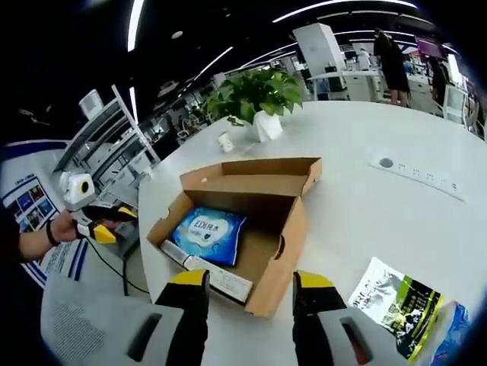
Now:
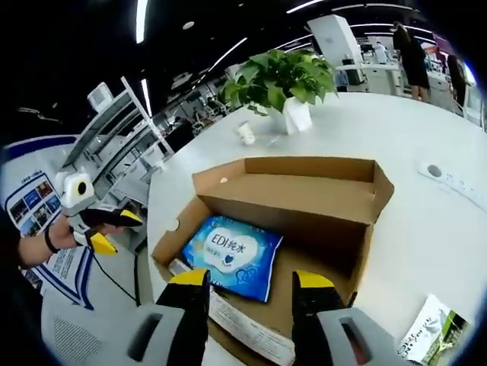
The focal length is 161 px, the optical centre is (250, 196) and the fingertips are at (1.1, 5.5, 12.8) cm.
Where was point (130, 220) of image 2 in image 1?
[126, 216]
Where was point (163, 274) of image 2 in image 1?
[157, 250]
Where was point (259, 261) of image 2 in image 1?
[228, 236]
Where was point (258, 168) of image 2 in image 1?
[232, 170]
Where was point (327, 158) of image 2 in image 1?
[287, 159]
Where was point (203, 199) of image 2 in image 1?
[188, 194]
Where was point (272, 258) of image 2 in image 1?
[237, 232]
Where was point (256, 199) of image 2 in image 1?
[226, 189]
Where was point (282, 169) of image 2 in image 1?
[251, 170]
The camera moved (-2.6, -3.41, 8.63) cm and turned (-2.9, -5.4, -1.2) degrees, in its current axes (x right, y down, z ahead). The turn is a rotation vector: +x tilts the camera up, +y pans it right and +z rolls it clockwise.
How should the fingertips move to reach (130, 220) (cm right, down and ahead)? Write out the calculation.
Match in image 1: (126, 216)
Lens distortion: too large to triangulate
Estimated depth ~ 23.0 cm
Right of the camera ~ -21.7 cm
Down from the camera ~ 4.4 cm
From the fingertips = (right, down, depth) - fingertips = (-21.7, 4.4, 23.0) - (1.1, 5.5, 12.8) = (-22.8, -1.1, 10.2) cm
Between the fingers? no
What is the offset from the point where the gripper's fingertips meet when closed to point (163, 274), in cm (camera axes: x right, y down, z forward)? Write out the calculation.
Match in image 1: (157, 250)
Lens distortion: too large to triangulate
Estimated depth ~ 19.8 cm
Right of the camera ~ -13.1 cm
Down from the camera ~ 12.0 cm
From the fingertips = (right, down, depth) - fingertips = (-13.1, 12.0, 19.8) - (1.1, 5.5, 12.8) = (-14.2, 6.5, 7.0) cm
Between the fingers? no
